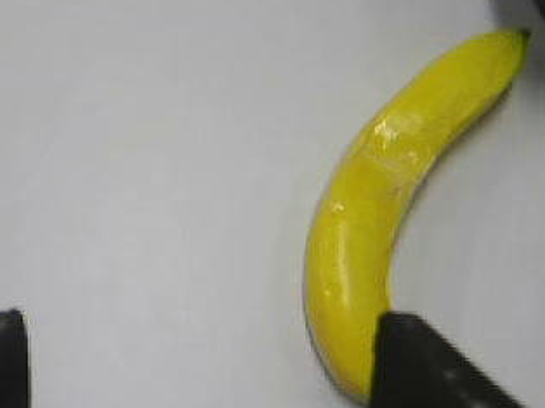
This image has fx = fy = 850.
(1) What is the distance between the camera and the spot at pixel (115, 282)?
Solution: Approximately 378 millimeters.
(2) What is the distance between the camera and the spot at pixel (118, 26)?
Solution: Approximately 424 millimeters.
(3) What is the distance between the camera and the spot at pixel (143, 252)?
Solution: Approximately 384 millimeters.
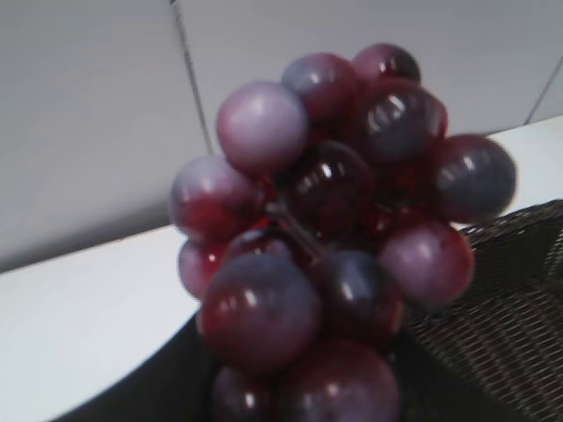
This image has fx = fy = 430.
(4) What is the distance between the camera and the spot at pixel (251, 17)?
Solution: Approximately 351 millimeters.
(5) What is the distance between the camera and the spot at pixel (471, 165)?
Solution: Approximately 93 millimeters.
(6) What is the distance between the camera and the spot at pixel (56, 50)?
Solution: Approximately 327 millimeters.
